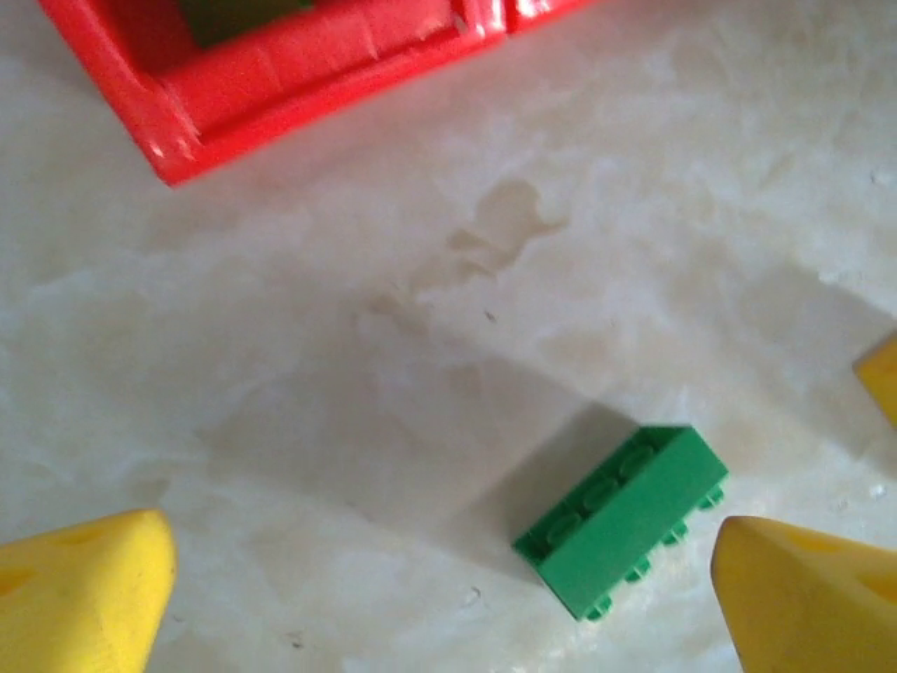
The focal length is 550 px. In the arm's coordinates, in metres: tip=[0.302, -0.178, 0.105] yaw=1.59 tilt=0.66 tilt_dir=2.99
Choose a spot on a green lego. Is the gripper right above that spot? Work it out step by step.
Green lego: pixel (590, 546)
Going straight down, the gripper lands at: (406, 497)
Gap right in the image ~ 0.050 m
Gap up in the image ~ -0.012 m
Image right, in the arm's axes = (cos(yaw), sin(yaw)) = (cos(1.59), sin(1.59)) = (-0.019, 1.000)
Image up, in the arm's axes = (-sin(yaw), cos(yaw)) = (-1.000, -0.019)
Move = gap right * image right + gap up * image up = 0.050 * (-0.019, 1.000) + (-0.012) * (-1.000, -0.019) = (0.011, 0.050) m
Target = tip + move = (0.302, -0.178) + (0.011, 0.050) = (0.313, -0.128) m
Length of the move = sqrt(0.011**2 + 0.050**2) = 0.051 m
Lined up (within 0.02 m)? 0.051 >= 0.02, so no
